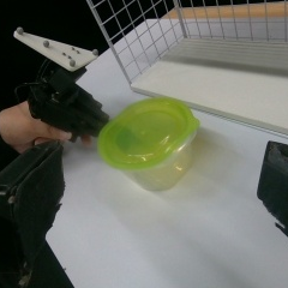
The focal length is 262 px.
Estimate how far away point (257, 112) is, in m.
0.294
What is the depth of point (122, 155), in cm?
27.6
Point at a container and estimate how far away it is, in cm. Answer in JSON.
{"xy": [149, 140], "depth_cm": 28.6}
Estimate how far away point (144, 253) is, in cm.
24.5
